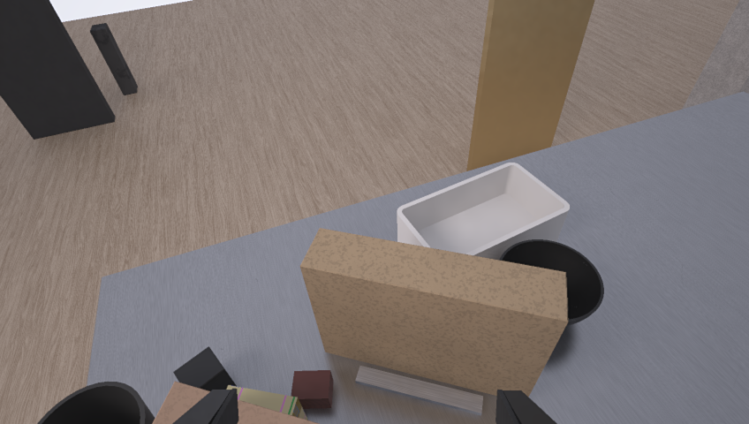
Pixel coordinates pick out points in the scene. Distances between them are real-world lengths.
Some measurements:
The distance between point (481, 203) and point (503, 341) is 0.25 metres.
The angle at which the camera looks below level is 45°.
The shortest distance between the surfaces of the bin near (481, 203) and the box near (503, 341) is 0.05 metres.
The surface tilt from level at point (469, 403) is 0°.
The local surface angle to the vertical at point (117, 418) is 7°.
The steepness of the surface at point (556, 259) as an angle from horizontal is 68°.
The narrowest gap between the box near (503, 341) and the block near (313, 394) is 0.02 metres.
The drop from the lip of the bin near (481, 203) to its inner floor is 0.05 metres.
